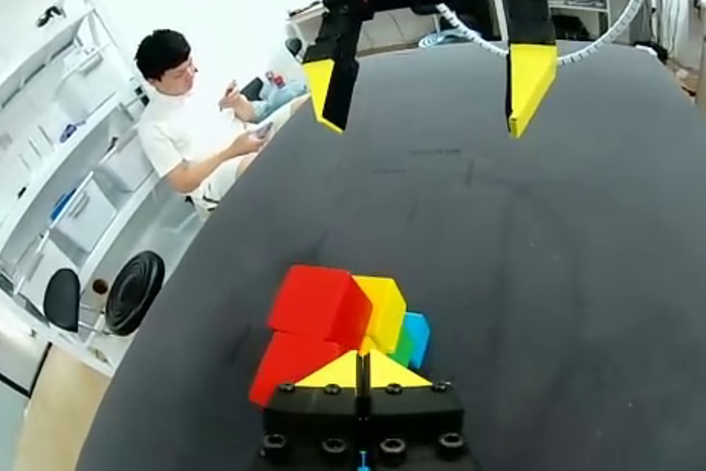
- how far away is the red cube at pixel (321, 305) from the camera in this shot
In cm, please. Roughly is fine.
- approx. 12 cm
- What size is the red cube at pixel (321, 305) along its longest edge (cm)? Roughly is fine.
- approx. 4 cm
